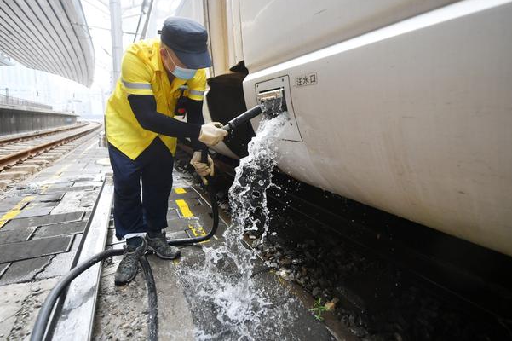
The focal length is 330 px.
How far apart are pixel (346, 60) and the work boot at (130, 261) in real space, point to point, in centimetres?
In the real scene, pixel (346, 60) and the work boot at (130, 261) are separated by 145.5 centimetres, point to point.
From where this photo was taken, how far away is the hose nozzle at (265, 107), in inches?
Looking through the camera, the hose nozzle at (265, 107) is about 63.0 inches away.
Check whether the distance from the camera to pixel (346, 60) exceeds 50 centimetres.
yes
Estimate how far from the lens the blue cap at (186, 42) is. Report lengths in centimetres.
The blue cap at (186, 42) sits 149.4 centimetres from the camera.
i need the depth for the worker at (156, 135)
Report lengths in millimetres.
The depth of the worker at (156, 135) is 1818 millimetres.
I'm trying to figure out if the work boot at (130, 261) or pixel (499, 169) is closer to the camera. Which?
Between the work boot at (130, 261) and pixel (499, 169), the lens is nearest to pixel (499, 169).
